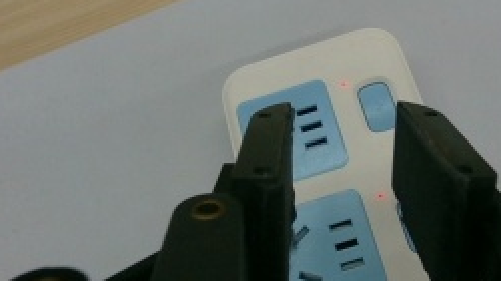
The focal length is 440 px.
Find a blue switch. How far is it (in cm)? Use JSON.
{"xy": [375, 95], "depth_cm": 16.0}
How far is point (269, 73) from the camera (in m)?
0.169
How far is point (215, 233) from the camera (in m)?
0.066
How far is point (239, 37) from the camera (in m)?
0.209
